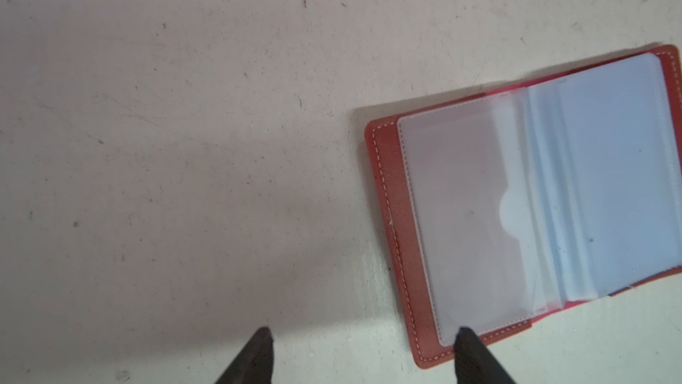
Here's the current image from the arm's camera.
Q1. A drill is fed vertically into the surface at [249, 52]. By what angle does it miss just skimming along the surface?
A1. approximately 90 deg

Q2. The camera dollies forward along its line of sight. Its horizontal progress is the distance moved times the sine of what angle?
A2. approximately 8 deg

